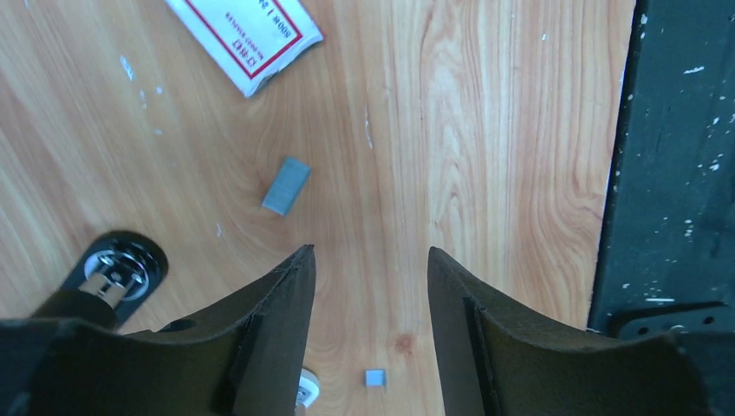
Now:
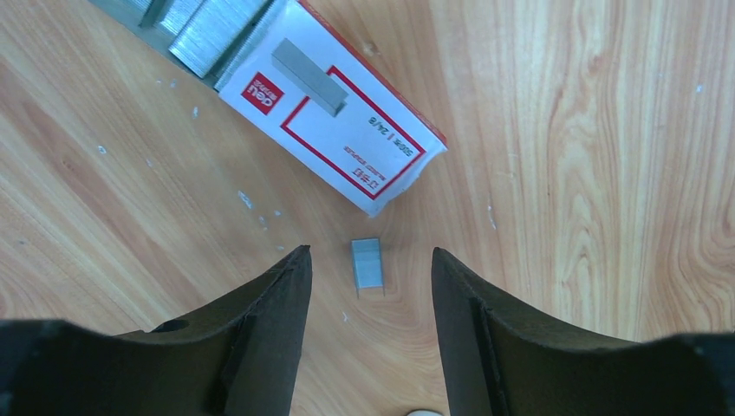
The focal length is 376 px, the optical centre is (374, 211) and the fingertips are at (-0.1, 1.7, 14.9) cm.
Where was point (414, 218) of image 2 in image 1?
[295, 121]
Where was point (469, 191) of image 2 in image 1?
[348, 101]
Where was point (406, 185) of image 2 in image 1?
[281, 67]
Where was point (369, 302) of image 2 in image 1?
[247, 215]
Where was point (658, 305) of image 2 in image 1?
[523, 264]
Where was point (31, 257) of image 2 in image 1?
out of view
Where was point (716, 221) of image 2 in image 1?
[567, 177]
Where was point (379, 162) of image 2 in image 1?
[258, 37]
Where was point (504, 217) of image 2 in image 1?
[380, 137]
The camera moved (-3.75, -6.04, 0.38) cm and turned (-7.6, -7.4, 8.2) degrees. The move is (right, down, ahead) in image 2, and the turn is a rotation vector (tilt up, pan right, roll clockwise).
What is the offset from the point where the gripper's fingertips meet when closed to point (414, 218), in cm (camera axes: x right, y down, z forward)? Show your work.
In image 1: (295, 121)
Lens distortion: small
Corrected for the turn = (295, 121) rotated by (7.6, 7.4, -8.2) degrees = (327, 78)
Disparity in y = 78 - 218 = -140 px
Pixels from centre = 78 - 211 = -133 px
Depth = (focal length * move down - pixels from centre * move ahead) / disparity = (376 * (-6.04) - (-133) * 0.38) / (-140) = (-2271.04 - (-50.54)) / (-140) = -2220.5 / (-140) = 15.9 cm
Right of the camera = (x - centre x) * depth / focal length = (414 - 374) * 15.9 / 376 = 1.7 cm
Down from the camera = (y - centre y) * depth / focal length = (218 - 211) * 15.9 / 376 = 0.3 cm
From the fingertips = (right, down, depth) - fingertips = (1.7, 0.3, 15.9) - (-0.1, 1.7, 14.9) = (1.8, -1.4, 1.0) cm
Between the fingers? no
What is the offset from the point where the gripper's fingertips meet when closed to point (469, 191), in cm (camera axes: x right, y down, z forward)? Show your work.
In image 1: (348, 101)
Lens distortion: small
Corrected for the turn = (348, 101) rotated by (7.6, 7.4, -8.2) degrees = (377, 47)
Disparity in y = 47 - 191 = -144 px
Pixels from centre = 47 - 211 = -164 px
Depth = (focal length * move down - pixels from centre * move ahead) / disparity = (376 * (-6.04) - (-164) * 0.38) / (-144) = (-2271.04 - (-62.32)) / (-144) = -2208.72 / (-144) = 15.3 cm
Right of the camera = (x - centre x) * depth / focal length = (469 - 374) * 15.3 / 376 = 3.9 cm
Down from the camera = (y - centre y) * depth / focal length = (191 - 211) * 15.3 / 376 = -0.8 cm
From the fingertips = (right, down, depth) - fingertips = (3.9, -0.8, 15.3) - (-0.1, 1.7, 14.9) = (4.0, -2.5, 0.4) cm
Between the fingers? no
